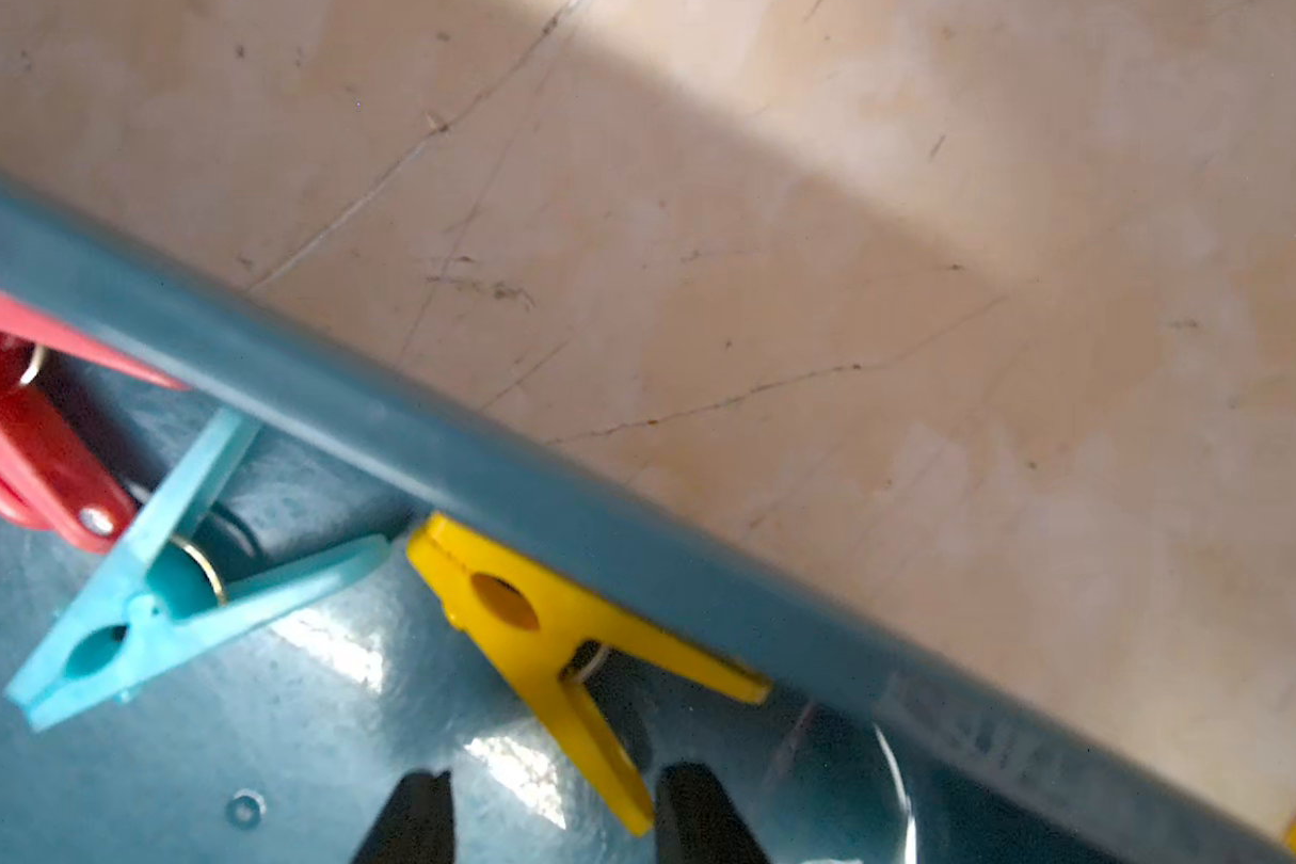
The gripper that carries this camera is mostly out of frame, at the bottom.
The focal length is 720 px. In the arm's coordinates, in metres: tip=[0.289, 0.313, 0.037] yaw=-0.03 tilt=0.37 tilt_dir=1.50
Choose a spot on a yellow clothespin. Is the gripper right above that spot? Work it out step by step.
Yellow clothespin: pixel (558, 642)
Spot straight below the gripper: (543, 732)
Error right in the picture ≈ 0.002 m
Error up in the picture ≈ 0.019 m
Picture right, in the arm's axes = (cos(yaw), sin(yaw)) = (cos(-0.03), sin(-0.03)) = (1.000, -0.030)
Picture up, in the arm's axes = (-sin(yaw), cos(yaw)) = (0.030, 1.000)
Move = error right · picture right + error up · picture up = 0.002 · (1.000, -0.030) + 0.019 · (0.030, 1.000) = (0.003, 0.019) m
New position = tip + move = (0.289, 0.313) + (0.003, 0.019) = (0.292, 0.332) m
Length of the move = √(0.003² + 0.019²) = 0.019 m
Lined up (within 0.02 m)? 0.019 < 0.02, so yes
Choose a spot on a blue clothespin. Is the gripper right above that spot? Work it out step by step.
Blue clothespin: pixel (170, 586)
Spot straight below the gripper: (543, 732)
Error right in the picture ≈ -0.056 m
Error up in the picture ≈ 0.026 m
Picture right, in the arm's axes = (cos(yaw), sin(yaw)) = (cos(-0.03), sin(-0.03)) = (1.000, -0.030)
Picture up, in the arm's axes = (-sin(yaw), cos(yaw)) = (0.030, 1.000)
Move = error right · picture right + error up · picture up = -0.056 · (1.000, -0.030) + 0.026 · (0.030, 1.000) = (-0.055, 0.028) m
New position = tip + move = (0.289, 0.313) + (-0.055, 0.028) = (0.234, 0.341) m
Length of the move = √((-0.055)² + 0.028²) = 0.062 m
Lined up (within 0.02 m)? 0.062 ≥ 0.02, so no
